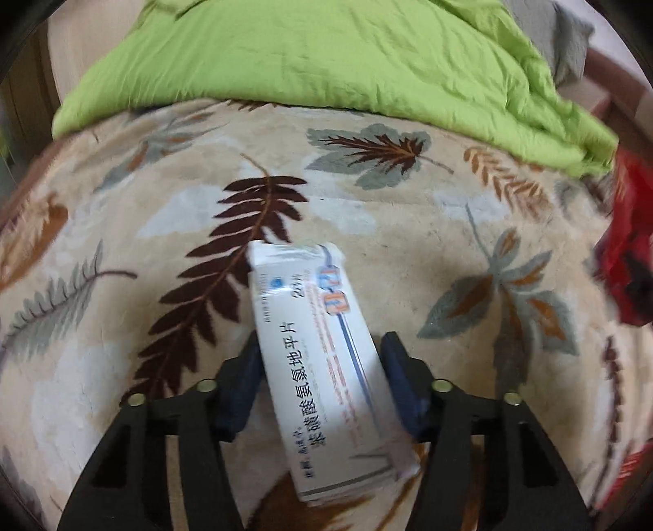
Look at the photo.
[request] The leaf-print blanket at pixel (408, 228) — depth in centimeters?
[reply] 17.4 cm
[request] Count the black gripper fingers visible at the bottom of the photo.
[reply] Two
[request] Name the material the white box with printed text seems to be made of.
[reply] Thin cardboard
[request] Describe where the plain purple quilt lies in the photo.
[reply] The plain quilt is bright green, not purple, and it lies across the top of the photo.
[request] Please compute the straight-line distance between the white medicine box at pixel (321, 367) and the leaf-print blanket at pixel (408, 228). Answer in centimeters.
[reply] 12.0 cm
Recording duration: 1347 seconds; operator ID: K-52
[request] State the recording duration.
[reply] 1347 seconds
